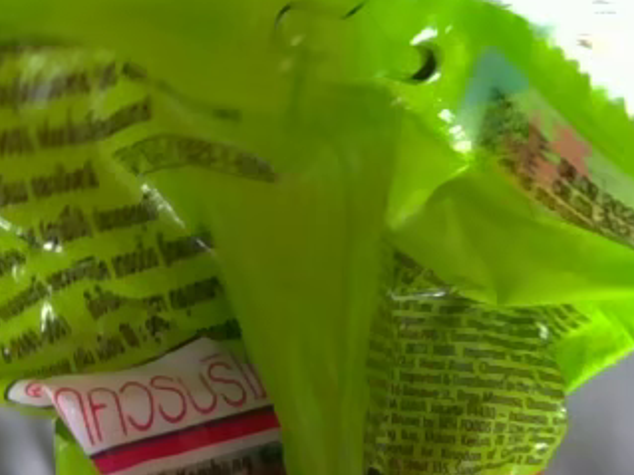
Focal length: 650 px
Please estimate how far pixel x=38, y=271 lies from pixel x=173, y=213. Report lengths in m. Just the number. 0.018
Estimate, in the real 3D scene, the distance from pixel x=98, y=213 to pixel x=128, y=231. Report lengths in m. Just the number. 0.004
Pixel x=26, y=311 — depth, in m? Just the number. 0.076
Estimate how far from the lens pixel x=38, y=271 is. Report lengths in m. Just the number. 0.076
Say which is nearer to the lens: pixel x=627, y=376 or pixel x=98, y=213. pixel x=98, y=213
Checking: how far is pixel x=48, y=185 from pixel x=26, y=311, in m? Just the number. 0.016
